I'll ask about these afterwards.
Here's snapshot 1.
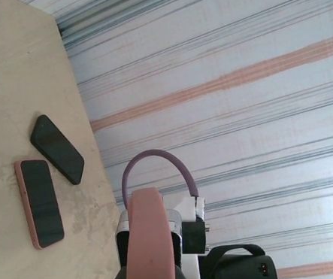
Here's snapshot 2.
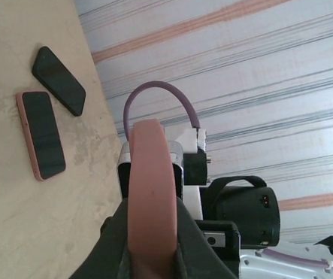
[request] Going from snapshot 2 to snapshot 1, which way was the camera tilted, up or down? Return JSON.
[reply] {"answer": "up"}
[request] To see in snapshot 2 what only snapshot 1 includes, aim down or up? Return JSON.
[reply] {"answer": "up"}
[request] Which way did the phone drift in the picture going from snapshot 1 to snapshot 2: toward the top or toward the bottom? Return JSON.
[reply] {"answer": "toward the top"}
